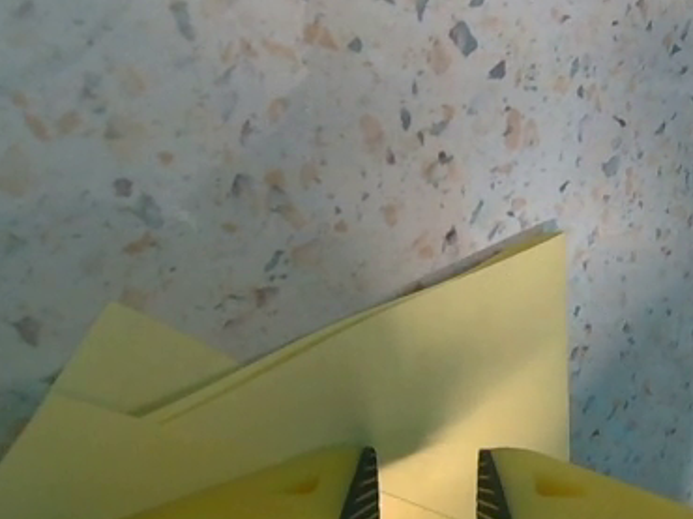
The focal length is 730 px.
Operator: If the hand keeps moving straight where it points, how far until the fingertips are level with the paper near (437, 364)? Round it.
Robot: 1 cm
